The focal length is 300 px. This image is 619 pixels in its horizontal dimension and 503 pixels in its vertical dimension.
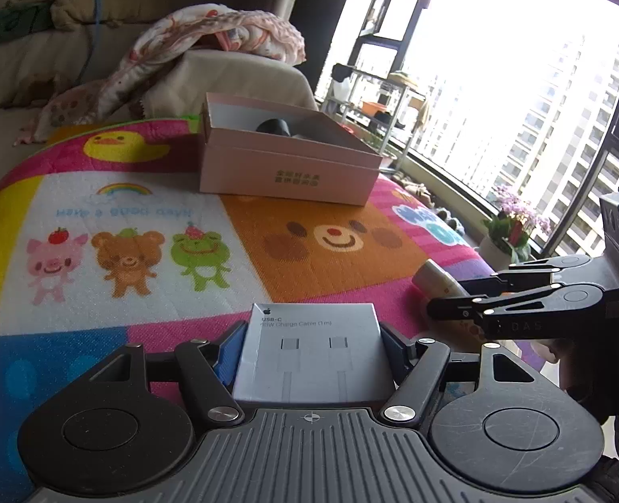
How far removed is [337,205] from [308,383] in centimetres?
26.2

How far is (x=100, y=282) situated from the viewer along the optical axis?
15.9 centimetres

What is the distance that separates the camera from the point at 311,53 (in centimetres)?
101.3

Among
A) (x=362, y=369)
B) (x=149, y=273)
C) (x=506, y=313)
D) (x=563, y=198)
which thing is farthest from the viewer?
(x=563, y=198)

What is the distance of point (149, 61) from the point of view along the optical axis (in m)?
0.408

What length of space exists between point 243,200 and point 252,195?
15 mm

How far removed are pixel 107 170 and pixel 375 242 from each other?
11.74 inches

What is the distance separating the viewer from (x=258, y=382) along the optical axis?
0.106m

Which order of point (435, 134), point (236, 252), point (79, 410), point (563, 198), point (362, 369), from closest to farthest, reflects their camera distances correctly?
point (79, 410) < point (362, 369) < point (236, 252) < point (563, 198) < point (435, 134)

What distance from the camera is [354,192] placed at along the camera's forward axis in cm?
34.5

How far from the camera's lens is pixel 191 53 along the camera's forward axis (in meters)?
0.418

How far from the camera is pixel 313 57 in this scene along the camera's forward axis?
102.8 centimetres

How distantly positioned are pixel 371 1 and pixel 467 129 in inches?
68.30

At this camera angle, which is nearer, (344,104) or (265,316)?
(265,316)

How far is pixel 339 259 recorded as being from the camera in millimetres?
260

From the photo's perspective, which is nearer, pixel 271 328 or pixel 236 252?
pixel 271 328

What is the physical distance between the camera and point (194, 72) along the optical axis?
1.400 feet

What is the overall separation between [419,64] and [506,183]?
4.343 feet

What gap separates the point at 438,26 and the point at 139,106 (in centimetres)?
276.6

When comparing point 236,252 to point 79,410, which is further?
point 236,252

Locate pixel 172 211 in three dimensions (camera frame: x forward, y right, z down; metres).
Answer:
(0.243, -0.120, -0.035)

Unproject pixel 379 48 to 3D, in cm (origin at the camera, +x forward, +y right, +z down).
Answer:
(252.1, 72.2, -210.1)

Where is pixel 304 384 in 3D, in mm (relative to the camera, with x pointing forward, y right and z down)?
(106, -2, 51)
